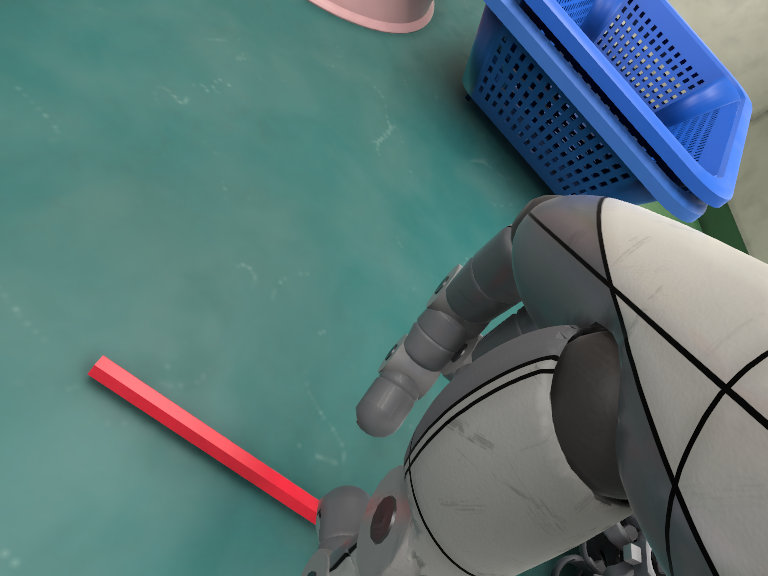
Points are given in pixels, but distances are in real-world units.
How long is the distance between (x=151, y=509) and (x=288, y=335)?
81 millimetres

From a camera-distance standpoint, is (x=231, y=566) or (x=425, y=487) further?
(x=231, y=566)

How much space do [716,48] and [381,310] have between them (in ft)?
10.01

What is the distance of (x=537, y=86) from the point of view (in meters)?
0.37

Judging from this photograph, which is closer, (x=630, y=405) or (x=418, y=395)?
(x=630, y=405)

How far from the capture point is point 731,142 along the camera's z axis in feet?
1.36

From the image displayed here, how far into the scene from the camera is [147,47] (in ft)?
0.89

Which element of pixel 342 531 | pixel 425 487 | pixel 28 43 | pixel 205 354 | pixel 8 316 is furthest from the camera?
pixel 28 43

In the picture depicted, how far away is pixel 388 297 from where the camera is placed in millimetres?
278

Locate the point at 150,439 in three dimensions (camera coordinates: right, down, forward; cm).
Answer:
(-7.1, 4.6, 18.5)

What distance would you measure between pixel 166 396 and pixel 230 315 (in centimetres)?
4.1

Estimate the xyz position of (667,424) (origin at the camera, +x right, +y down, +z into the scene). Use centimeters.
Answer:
(3.2, 1.5, 6.7)

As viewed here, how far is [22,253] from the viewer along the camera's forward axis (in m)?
0.19

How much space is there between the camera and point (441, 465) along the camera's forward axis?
9.5 centimetres

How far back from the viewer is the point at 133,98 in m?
0.25

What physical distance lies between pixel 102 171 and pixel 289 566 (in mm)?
154

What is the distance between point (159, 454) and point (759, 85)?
3356mm

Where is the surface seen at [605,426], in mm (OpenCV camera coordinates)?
(29, 18, 79)

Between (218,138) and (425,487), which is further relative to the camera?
(218,138)

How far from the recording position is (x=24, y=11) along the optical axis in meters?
0.24

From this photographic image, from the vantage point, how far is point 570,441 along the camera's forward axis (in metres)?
0.08

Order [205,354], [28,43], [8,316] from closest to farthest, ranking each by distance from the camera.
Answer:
[8,316] < [205,354] < [28,43]

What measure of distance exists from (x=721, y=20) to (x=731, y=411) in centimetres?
314.1
